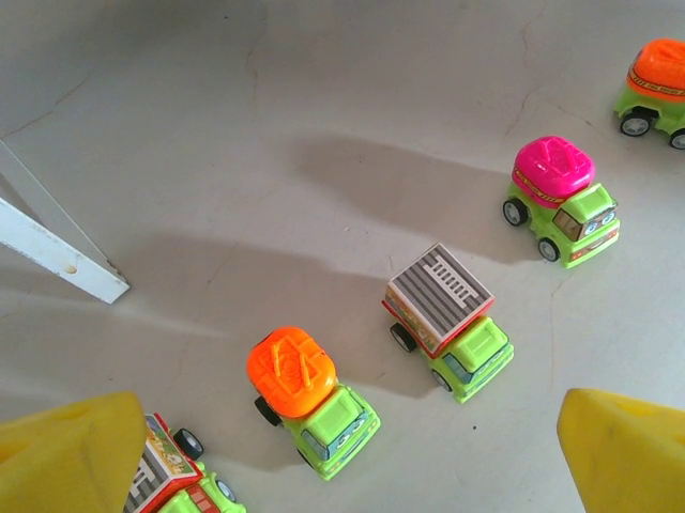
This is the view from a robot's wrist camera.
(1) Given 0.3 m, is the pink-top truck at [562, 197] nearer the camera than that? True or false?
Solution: True.
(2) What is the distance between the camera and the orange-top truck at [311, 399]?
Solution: Depth: 0.137 m.
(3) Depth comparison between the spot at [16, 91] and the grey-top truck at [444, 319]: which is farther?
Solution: The spot at [16, 91], by depth.
